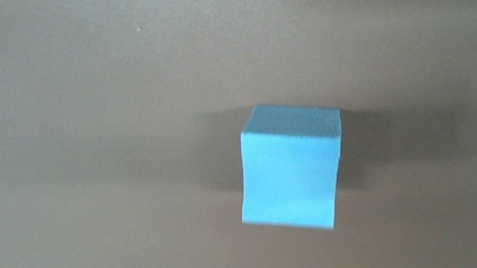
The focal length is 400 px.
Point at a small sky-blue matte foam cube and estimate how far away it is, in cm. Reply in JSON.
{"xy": [290, 143], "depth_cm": 23.3}
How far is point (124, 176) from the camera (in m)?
0.317
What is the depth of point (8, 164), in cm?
32.1
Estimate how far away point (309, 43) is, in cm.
26.4
